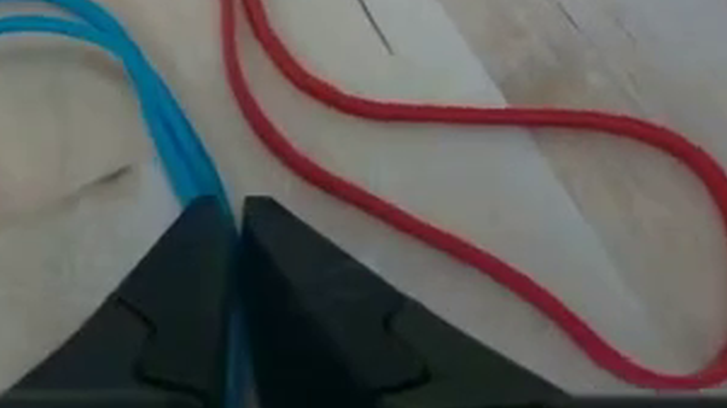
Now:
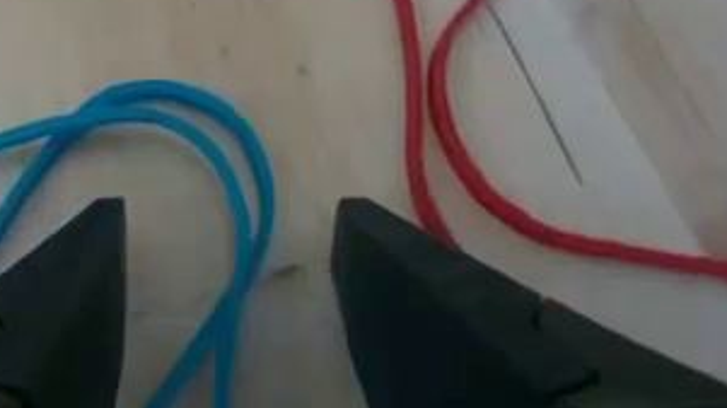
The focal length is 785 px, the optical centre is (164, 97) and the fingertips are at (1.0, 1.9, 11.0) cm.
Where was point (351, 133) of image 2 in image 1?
[170, 35]
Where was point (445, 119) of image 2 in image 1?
[258, 13]
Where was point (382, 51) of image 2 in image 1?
out of view
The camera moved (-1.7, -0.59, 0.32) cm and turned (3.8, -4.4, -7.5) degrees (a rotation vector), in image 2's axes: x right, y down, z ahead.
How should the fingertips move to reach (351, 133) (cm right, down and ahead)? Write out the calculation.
In image 1: (170, 35)
Lens distortion: small
With the camera's turn undone = (170, 35) rotated by (-3.8, 4.4, 7.5) degrees = (235, 92)
Shift in x = 235 - 351 = -116 px
Pixels from centre = 235 - 164 = 71 px
Depth = (focal length * move right - pixels from centre * move ahead) / shift = (785 * (-1.7) - 71 * 0.32) / (-116) = (-1334.5 - 22.72) / (-116) = -1357.22 / (-116) = 11.7 cm
Right of the camera = (x - centre x) * depth / focal length = (351 - 164) * 11.7 / 785 = 2.8 cm
Down from the camera = (y - centre y) * depth / focal length = (133 - 97) * 11.7 / 785 = 0.5 cm
From the fingertips = (right, down, depth) - fingertips = (2.8, 0.5, 11.7) - (1.0, 1.9, 11.0) = (1.8, -1.4, 0.7) cm
Between the fingers? maybe
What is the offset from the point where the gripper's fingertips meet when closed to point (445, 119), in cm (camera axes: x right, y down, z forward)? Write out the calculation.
In image 1: (258, 13)
Lens distortion: small
With the camera's turn undone = (258, 13) rotated by (-3.8, 4.4, 7.5) degrees = (326, 82)
Shift in x = 326 - 445 = -119 px
Pixels from centre = 326 - 164 = 162 px
Depth = (focal length * move right - pixels from centre * move ahead) / shift = (785 * (-1.7) - 162 * 0.32) / (-119) = (-1334.5 - 51.84) / (-119) = -1386.34 / (-119) = 11.6 cm
Right of the camera = (x - centre x) * depth / focal length = (445 - 164) * 11.6 / 785 = 4.2 cm
Down from the camera = (y - centre y) * depth / focal length = (119 - 97) * 11.6 / 785 = 0.3 cm
From the fingertips = (right, down, depth) - fingertips = (4.2, 0.3, 11.6) - (1.0, 1.9, 11.0) = (3.2, -1.6, 0.6) cm
Between the fingers? maybe
